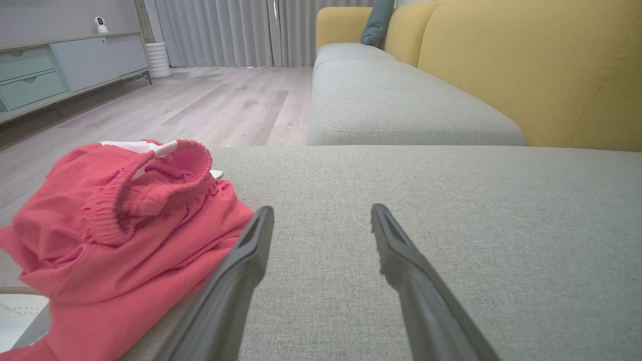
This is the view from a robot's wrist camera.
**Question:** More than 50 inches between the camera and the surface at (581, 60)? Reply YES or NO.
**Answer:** NO.

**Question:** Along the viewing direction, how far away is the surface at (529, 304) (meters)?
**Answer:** Around 0.181 meters.

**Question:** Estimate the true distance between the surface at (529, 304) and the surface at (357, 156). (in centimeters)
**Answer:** Around 27.5 centimeters.

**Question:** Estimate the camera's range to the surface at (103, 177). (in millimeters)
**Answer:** Around 171 millimeters.

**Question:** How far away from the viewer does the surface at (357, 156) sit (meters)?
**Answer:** Around 0.393 meters.

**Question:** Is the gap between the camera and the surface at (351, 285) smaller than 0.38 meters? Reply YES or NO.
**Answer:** YES.

